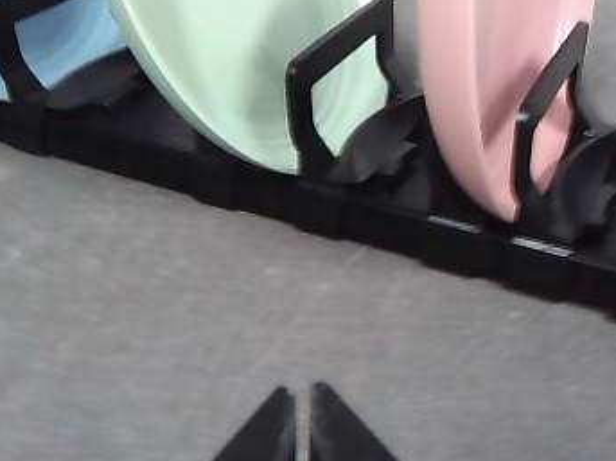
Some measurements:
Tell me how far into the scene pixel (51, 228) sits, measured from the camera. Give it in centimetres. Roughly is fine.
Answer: Approx. 38 cm.
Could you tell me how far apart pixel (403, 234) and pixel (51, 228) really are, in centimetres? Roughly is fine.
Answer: Approx. 16 cm.
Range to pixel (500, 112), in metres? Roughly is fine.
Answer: Approx. 0.35 m.
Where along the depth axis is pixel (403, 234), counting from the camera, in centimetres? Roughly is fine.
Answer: Approx. 35 cm.
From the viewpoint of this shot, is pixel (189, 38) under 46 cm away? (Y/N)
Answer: Y.
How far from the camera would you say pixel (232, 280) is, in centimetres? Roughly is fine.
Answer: Approx. 35 cm.
